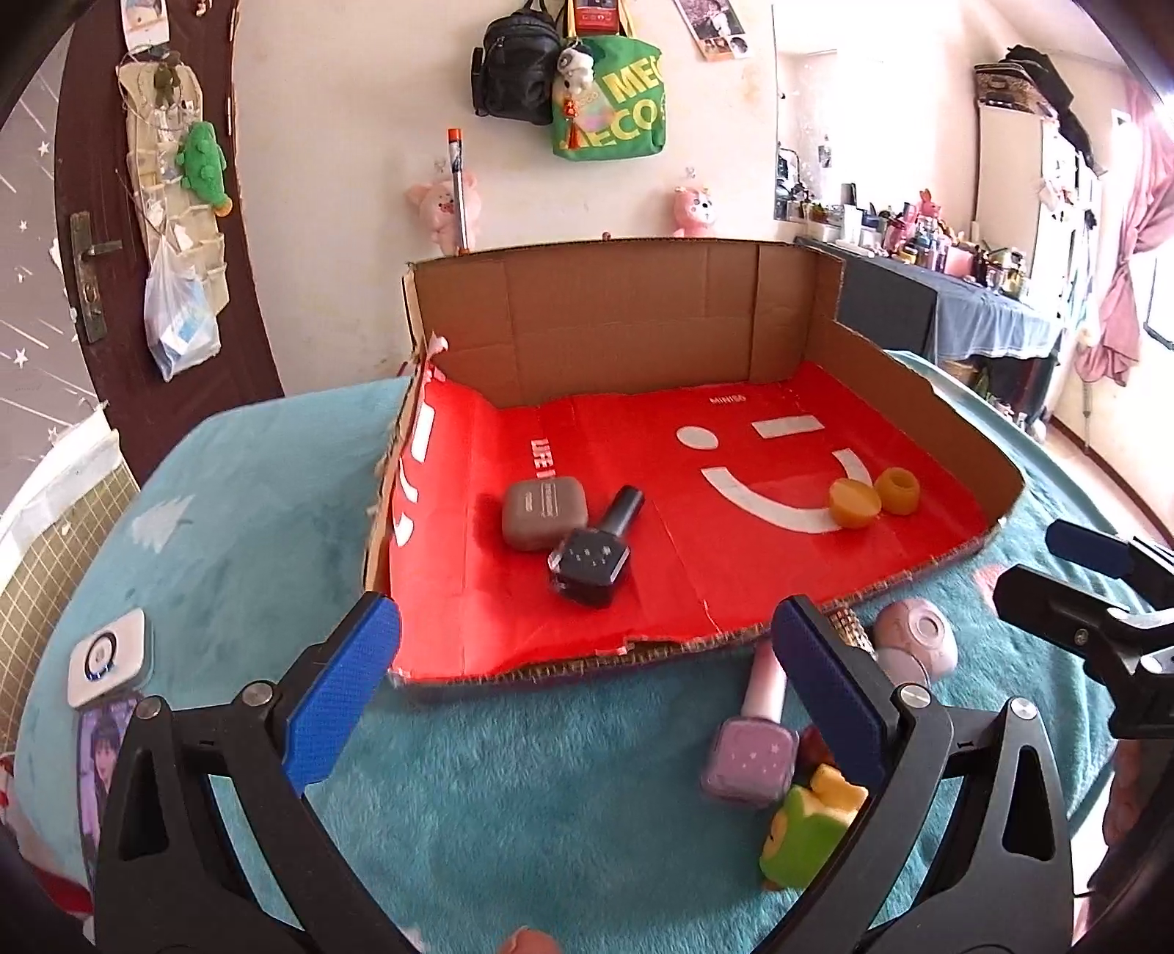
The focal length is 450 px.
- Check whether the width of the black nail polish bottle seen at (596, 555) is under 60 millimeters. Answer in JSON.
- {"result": true}
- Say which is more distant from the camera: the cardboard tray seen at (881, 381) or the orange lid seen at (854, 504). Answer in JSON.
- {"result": "cardboard tray"}
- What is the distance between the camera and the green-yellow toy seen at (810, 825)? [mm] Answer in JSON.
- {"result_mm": 99}
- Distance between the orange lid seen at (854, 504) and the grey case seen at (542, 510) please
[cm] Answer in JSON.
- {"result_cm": 19.0}
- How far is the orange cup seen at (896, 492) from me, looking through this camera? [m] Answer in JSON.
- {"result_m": 0.253}
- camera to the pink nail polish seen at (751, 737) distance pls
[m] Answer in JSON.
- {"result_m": 0.144}
